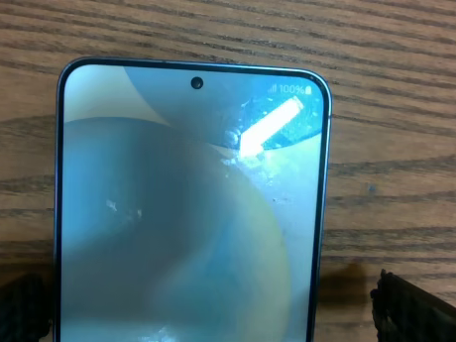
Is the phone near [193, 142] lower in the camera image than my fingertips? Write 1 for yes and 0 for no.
0
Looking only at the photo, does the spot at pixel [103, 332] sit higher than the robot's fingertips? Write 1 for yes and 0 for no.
0
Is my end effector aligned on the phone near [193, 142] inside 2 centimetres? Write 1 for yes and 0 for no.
0
